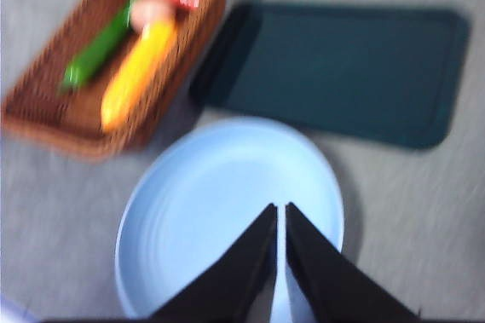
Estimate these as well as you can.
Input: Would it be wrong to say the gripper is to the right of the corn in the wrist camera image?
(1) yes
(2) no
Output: 2
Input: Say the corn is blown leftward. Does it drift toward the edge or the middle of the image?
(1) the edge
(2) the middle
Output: 1
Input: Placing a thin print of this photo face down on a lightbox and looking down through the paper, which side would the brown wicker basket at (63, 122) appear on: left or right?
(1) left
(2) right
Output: 2
